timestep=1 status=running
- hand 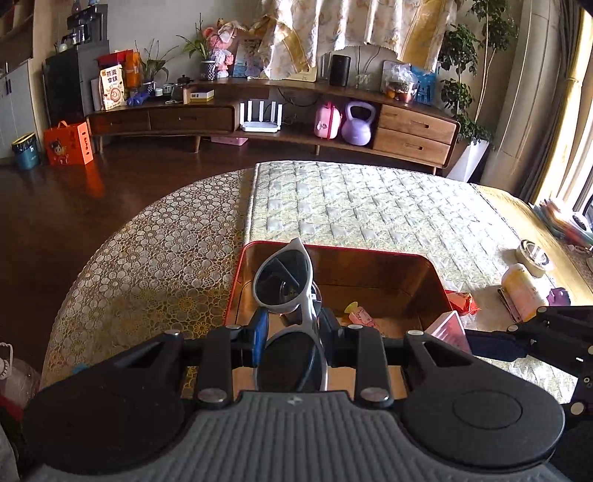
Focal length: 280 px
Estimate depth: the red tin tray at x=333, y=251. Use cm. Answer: Relative to the camera, the red tin tray at x=333, y=251 sits at a depth of 25.2 cm.
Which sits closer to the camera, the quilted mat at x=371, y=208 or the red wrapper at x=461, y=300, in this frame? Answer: From the camera's viewpoint, the closer of the quilted mat at x=371, y=208 and the red wrapper at x=461, y=300 is the red wrapper.
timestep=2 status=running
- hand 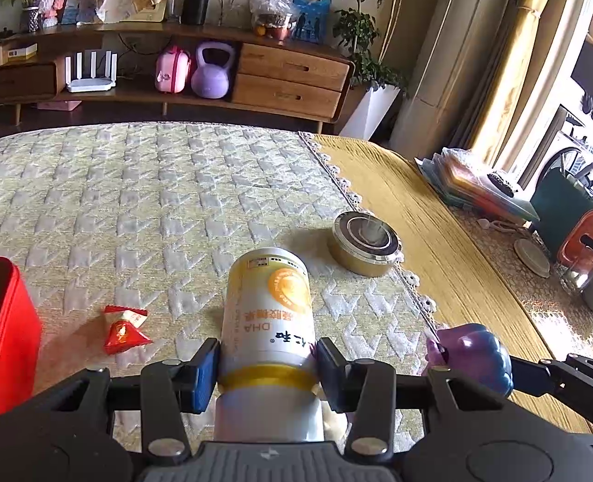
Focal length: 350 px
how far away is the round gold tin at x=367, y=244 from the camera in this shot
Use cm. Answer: In this image, the depth of the round gold tin at x=367, y=244 is roughly 34.1 cm.
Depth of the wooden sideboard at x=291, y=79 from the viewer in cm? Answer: The wooden sideboard at x=291, y=79 lies at roughly 145.5 cm from the camera.
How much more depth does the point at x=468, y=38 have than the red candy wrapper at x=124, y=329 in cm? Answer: The depth offset of the point at x=468, y=38 relative to the red candy wrapper at x=124, y=329 is 111.8 cm.
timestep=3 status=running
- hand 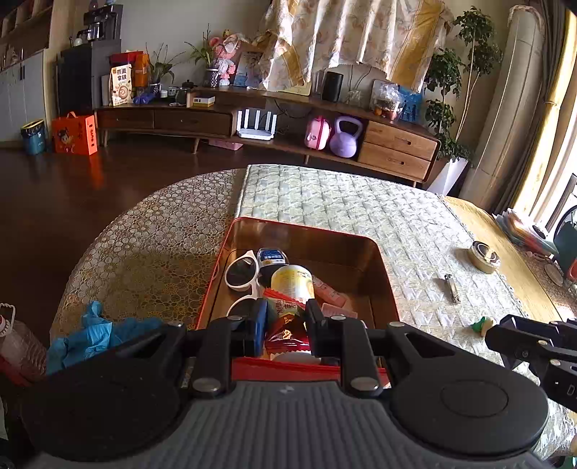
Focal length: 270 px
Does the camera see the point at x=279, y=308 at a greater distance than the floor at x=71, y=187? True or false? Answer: false
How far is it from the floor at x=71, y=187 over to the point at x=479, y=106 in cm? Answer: Going straight from the floor at x=71, y=187 to the point at x=479, y=106 covers 279.8 cm.
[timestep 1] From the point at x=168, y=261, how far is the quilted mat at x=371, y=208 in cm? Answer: Going straight from the point at x=168, y=261 to the quilted mat at x=371, y=208 covers 30.8 cm.
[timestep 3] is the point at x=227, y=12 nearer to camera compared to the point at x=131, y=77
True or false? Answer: true
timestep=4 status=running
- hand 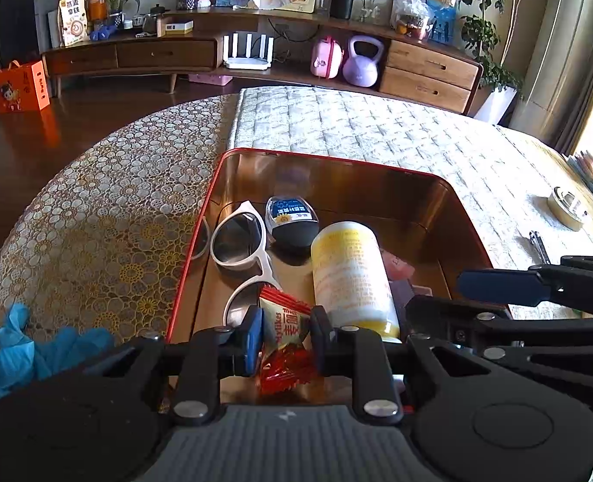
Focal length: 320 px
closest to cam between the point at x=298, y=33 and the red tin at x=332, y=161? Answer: Comparing the point at x=298, y=33 and the red tin at x=332, y=161, the smaller distance from the camera belongs to the red tin at x=332, y=161.
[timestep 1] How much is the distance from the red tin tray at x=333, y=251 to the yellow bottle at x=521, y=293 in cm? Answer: The distance separating the red tin tray at x=333, y=251 and the yellow bottle at x=521, y=293 is roughly 26.9 cm.
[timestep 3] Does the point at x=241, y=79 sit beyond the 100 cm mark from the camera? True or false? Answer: true
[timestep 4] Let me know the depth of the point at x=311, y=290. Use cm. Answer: The distance from the camera to the point at x=311, y=290 is 22.8 cm.
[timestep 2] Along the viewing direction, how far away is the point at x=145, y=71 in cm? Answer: The estimated depth of the point at x=145, y=71 from the camera is 151.9 cm.
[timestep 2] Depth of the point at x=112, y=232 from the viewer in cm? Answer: Judging by eye, the point at x=112, y=232 is 29.1 cm from the camera.
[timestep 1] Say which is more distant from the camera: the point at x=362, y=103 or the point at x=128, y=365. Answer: Depth comparison of the point at x=362, y=103 and the point at x=128, y=365: the farther is the point at x=362, y=103.
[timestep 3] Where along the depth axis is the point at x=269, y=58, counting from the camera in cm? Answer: The camera sees the point at x=269, y=58 at a depth of 146.5 cm.
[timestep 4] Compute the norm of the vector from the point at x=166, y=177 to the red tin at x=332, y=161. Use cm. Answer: The segment joining the point at x=166, y=177 and the red tin at x=332, y=161 has a length of 17.2 cm.
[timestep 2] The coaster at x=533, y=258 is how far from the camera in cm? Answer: The camera sees the coaster at x=533, y=258 at a depth of 48.0 cm.
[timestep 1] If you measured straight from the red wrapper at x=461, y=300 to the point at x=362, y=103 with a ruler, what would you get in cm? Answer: A string stretched from the red wrapper at x=461, y=300 to the point at x=362, y=103 would measure 148.5 cm.
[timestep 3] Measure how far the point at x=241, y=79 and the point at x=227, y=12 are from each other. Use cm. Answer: The real-world distance between the point at x=241, y=79 and the point at x=227, y=12 is approximately 55.9 cm.
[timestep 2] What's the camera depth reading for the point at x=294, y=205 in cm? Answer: The estimated depth of the point at x=294, y=205 from the camera is 39.7 cm.
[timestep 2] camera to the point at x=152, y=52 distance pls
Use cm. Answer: The point at x=152, y=52 sits 148.8 cm from the camera.
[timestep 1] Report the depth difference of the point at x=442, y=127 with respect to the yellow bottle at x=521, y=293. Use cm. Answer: Seen from the camera, the point at x=442, y=127 lies further off than the yellow bottle at x=521, y=293 by about 112.3 cm.
